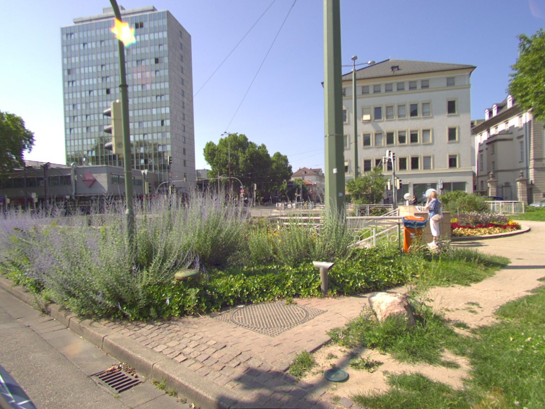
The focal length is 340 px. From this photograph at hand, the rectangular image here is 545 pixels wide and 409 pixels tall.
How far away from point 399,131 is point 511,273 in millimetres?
46281

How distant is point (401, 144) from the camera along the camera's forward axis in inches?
1930

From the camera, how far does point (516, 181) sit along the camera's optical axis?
50285 millimetres

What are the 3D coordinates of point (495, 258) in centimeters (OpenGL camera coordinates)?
(453, -107, -701)

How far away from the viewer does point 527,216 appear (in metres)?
21.8

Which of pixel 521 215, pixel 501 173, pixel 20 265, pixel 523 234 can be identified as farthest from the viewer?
pixel 501 173

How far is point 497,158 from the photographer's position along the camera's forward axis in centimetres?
5150

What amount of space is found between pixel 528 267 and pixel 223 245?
5.89m

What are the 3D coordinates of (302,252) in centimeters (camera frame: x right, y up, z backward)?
(53, -80, -594)

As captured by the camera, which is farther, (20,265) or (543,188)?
(543,188)

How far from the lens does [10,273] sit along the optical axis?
269 inches

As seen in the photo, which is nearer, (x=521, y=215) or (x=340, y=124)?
(x=340, y=124)

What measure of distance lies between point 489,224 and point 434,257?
8.40 metres

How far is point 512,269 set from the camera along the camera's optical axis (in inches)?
257

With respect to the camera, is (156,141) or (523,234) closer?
(523,234)

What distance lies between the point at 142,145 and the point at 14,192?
26.0 metres

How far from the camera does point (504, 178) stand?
5133 cm

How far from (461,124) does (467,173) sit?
6.74m

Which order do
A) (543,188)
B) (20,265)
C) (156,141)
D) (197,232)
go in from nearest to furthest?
1. (197,232)
2. (20,265)
3. (543,188)
4. (156,141)

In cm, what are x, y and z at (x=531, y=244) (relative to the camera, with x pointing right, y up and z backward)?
(747, -112, -996)

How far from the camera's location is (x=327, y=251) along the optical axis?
5.55 metres

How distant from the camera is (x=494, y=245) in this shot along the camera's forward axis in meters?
10.00

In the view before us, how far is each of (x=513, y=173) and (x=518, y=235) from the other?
47761mm
